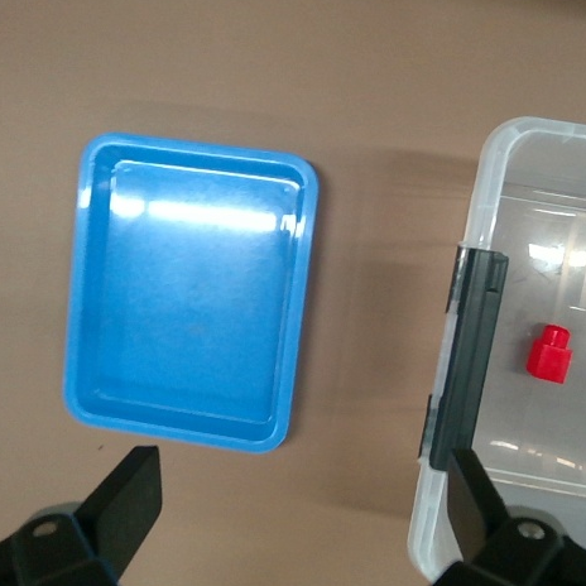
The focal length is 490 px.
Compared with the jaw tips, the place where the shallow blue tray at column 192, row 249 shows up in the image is higher.
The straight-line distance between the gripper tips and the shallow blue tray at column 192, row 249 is 0.439m.
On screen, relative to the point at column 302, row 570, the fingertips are higher.
